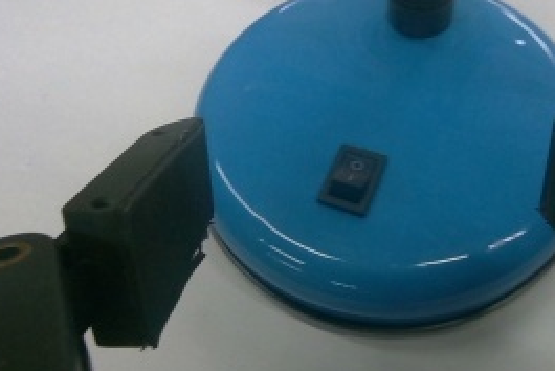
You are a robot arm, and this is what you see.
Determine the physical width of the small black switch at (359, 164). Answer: 1.5 cm.
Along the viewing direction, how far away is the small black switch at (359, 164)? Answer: 13.7 cm.
